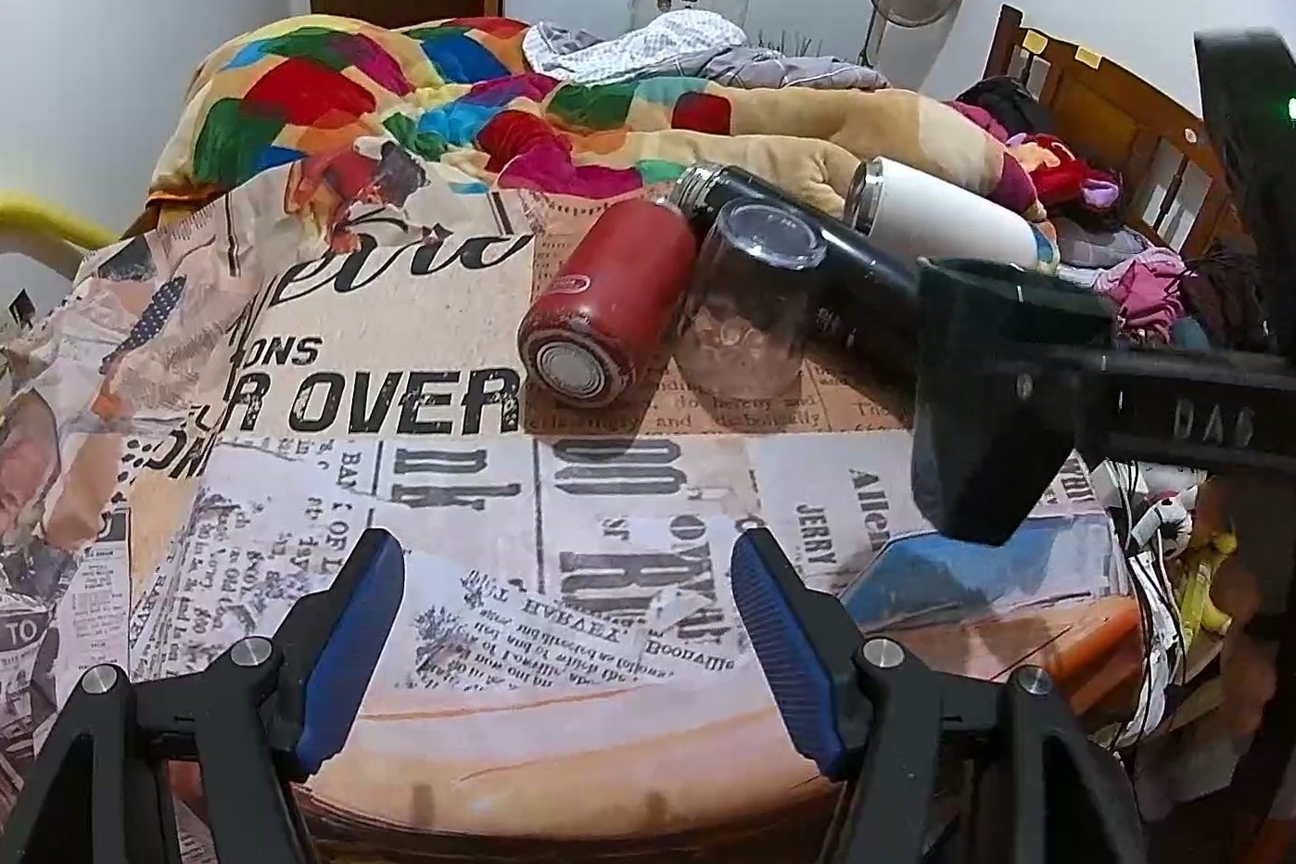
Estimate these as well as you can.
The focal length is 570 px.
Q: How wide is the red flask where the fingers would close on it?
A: 5.5 cm
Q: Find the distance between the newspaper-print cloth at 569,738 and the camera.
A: 17.9 cm
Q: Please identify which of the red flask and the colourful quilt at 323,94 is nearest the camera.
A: the red flask
